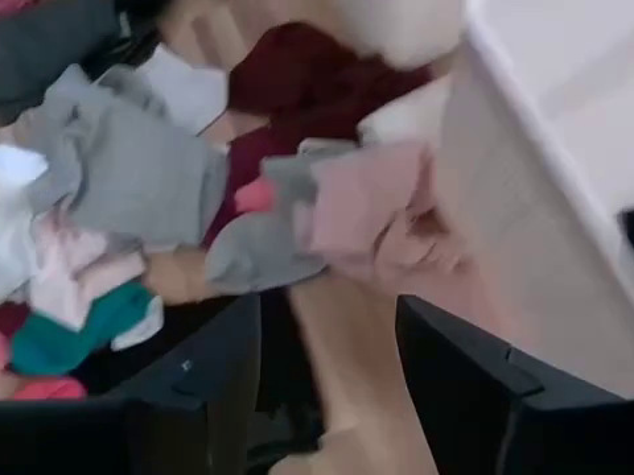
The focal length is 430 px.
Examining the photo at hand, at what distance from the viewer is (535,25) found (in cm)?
21.7

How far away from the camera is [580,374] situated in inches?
8.42

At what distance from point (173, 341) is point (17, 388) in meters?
0.16

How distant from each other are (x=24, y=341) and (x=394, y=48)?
0.43m

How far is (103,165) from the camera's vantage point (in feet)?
1.19

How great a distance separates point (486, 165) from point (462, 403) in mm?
160

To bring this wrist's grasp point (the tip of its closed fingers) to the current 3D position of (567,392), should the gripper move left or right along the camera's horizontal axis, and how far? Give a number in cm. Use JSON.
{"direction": "right", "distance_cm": 3.0}

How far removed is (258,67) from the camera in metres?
0.40

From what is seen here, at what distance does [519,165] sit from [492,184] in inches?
1.58

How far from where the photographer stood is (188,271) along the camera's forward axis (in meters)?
0.38

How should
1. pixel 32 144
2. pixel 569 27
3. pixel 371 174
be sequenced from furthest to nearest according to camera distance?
pixel 32 144 → pixel 371 174 → pixel 569 27

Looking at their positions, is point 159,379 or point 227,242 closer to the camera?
point 159,379

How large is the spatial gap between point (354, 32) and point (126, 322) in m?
0.34

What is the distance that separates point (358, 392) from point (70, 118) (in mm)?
354

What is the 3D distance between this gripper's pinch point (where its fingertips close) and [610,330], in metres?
0.12

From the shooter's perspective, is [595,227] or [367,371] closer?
[595,227]

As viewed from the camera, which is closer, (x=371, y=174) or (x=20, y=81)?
(x=371, y=174)

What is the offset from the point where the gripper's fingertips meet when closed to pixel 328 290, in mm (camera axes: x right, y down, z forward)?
(4, 27, 256)

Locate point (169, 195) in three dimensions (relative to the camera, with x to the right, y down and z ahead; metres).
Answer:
(-0.126, -0.035, 0.359)

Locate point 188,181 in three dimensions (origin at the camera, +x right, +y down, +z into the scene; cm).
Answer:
(-11.0, -4.8, 36.0)

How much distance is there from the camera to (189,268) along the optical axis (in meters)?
0.38

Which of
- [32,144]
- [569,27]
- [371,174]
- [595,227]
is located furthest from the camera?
[32,144]

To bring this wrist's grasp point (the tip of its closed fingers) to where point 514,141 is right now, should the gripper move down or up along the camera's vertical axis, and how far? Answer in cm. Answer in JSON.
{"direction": "up", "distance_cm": 5.6}

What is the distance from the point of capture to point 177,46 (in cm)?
43.0

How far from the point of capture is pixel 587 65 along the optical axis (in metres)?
0.29

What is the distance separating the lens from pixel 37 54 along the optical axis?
43.4 centimetres

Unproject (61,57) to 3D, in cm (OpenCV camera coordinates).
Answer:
(-26.7, -18.8, 43.2)
